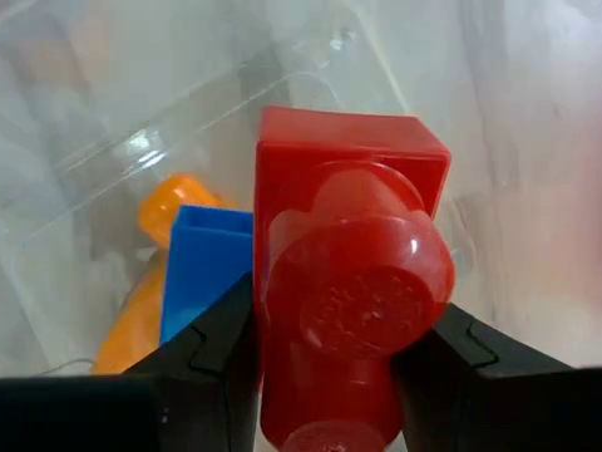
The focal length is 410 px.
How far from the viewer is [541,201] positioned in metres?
0.204

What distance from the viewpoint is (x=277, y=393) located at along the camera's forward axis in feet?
0.244

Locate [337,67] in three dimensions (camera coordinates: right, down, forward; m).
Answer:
(0.015, -0.066, 0.169)

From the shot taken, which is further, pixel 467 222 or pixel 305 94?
pixel 467 222

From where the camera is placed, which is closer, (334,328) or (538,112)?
(334,328)

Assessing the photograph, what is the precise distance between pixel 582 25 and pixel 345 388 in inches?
8.07

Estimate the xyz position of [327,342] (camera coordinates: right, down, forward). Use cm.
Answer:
(0.4, 1.9, 6.6)

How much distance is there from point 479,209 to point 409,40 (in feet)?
0.277

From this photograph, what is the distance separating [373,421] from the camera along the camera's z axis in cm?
7.3

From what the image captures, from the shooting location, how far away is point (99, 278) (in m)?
0.169

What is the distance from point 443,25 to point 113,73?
0.448 ft

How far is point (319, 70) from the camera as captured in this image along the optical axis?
0.168 metres

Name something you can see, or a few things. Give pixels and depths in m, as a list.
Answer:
- red plastic brick [346,301]: 0.063 m

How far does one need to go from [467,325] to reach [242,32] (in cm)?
13.7

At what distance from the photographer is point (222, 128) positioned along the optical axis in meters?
0.165

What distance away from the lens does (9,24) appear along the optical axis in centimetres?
14.2

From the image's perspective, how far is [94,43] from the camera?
5.86 inches

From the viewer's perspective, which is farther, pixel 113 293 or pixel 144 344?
pixel 113 293
